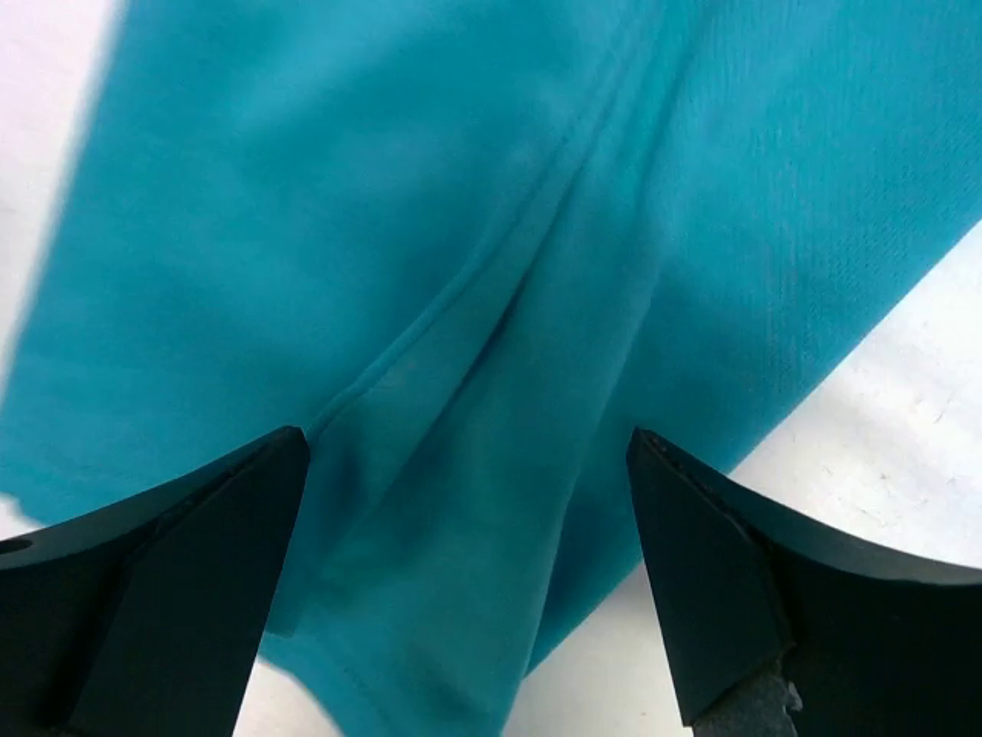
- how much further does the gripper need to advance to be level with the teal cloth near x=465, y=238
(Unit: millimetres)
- 35 millimetres
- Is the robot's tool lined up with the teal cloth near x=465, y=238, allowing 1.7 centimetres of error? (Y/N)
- N
